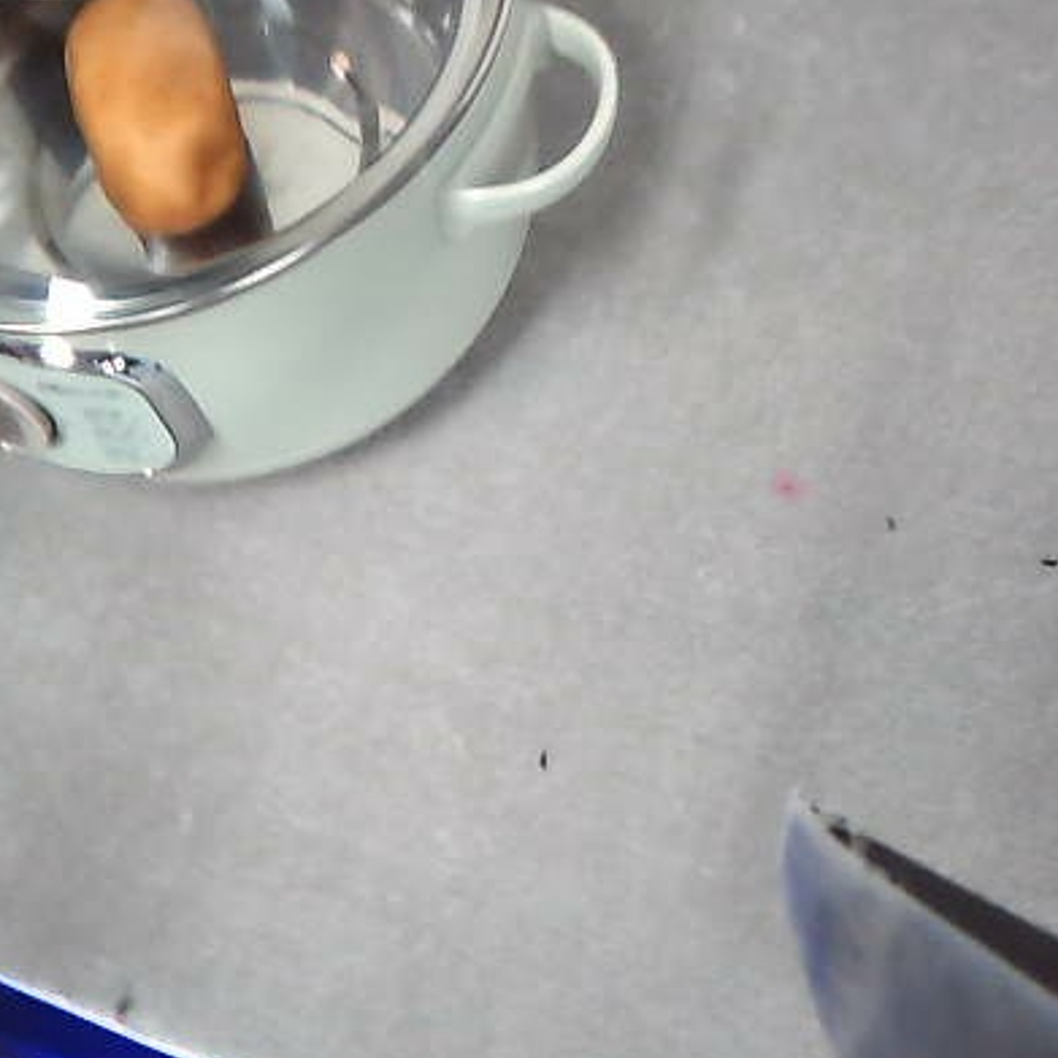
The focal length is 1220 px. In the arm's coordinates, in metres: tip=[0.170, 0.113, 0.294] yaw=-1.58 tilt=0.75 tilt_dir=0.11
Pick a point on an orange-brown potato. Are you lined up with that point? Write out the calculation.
Orange-brown potato: pixel (155, 101)
Going straight down, the gripper lands at: (471, 994)
Offset right in the picture ≈ -0.092 m
Offset up in the picture ≈ 0.262 m
Picture right, in the arm's axes = (cos(yaw), sin(yaw)) = (cos(-1.58), sin(-1.58)) = (-0.009, -1.000)
Picture up, in the arm's axes = (-sin(yaw), cos(yaw)) = (1.000, -0.009)
Move = offset right × picture right + offset up × picture up = -0.092 × (-0.009, -1.000) + 0.262 × (1.000, -0.009) = (0.263, 0.090) m
Target = tip + move = (0.170, 0.113) + (0.263, 0.090) = (0.433, 0.203) m
Length of the move = √(0.263² + 0.090²) = 0.278 m
Lined up (within 0.02 m)? 0.278 ≥ 0.02, so no
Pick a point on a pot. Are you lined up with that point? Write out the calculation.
Pot: pixel (288, 355)
Going straight down, the gripper lands at: (471, 994)
Offset right in the picture ≈ -0.051 m
Offset up in the picture ≈ 0.182 m
Picture right, in the arm's axes = (cos(yaw), sin(yaw)) = (cos(-1.58), sin(-1.58)) = (-0.009, -1.000)
Picture up, in the arm's axes = (-sin(yaw), cos(yaw)) = (1.000, -0.009)
Move = offset right × picture right + offset up × picture up = -0.051 × (-0.009, -1.000) + 0.182 × (1.000, -0.009) = (0.182, 0.049) m
Target = tip + move = (0.170, 0.113) + (0.182, 0.049) = (0.352, 0.162) m
Length of the move = √(0.182² + 0.049²) = 0.188 m
Lined up (within 0.02 m)? 0.188 ≥ 0.02, so no
